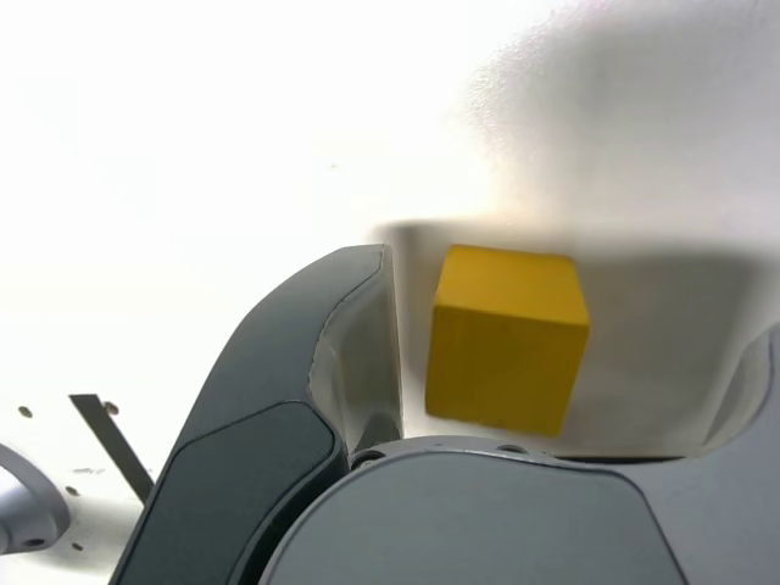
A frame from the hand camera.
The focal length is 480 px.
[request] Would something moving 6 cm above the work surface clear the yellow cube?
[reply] Yep.
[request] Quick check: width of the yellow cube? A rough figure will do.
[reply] roughly 4 cm
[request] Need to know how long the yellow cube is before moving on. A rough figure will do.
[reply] Maybe 5 cm.
